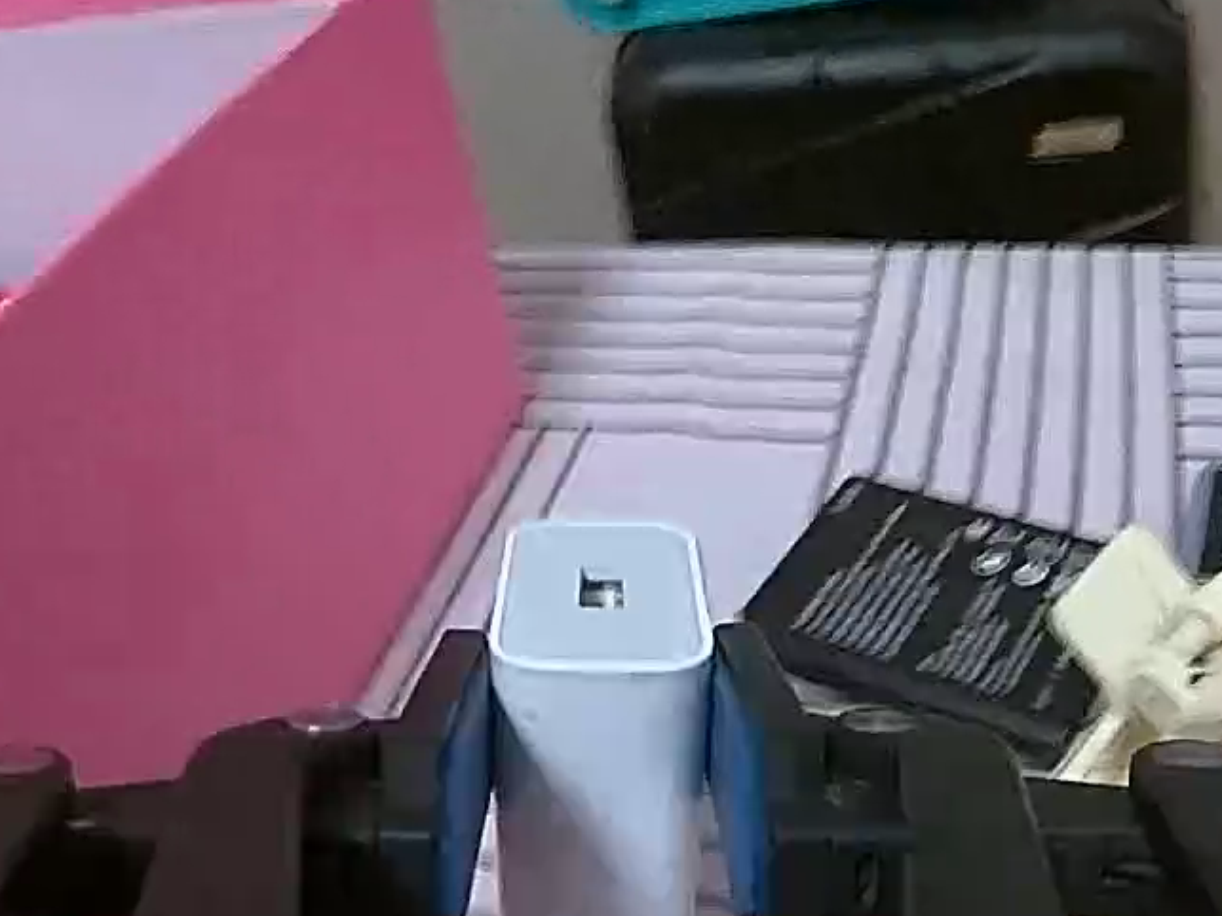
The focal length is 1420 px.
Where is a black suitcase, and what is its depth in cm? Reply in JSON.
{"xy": [897, 113], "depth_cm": 81.2}
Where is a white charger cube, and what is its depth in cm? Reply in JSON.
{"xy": [597, 683], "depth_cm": 11.9}
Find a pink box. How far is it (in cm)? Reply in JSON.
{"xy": [156, 512], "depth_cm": 20.5}
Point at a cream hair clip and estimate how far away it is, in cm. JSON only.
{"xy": [1173, 645], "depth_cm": 18.2}
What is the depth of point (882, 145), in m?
0.82
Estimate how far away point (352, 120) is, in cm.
25.3
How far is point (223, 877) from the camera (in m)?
0.07
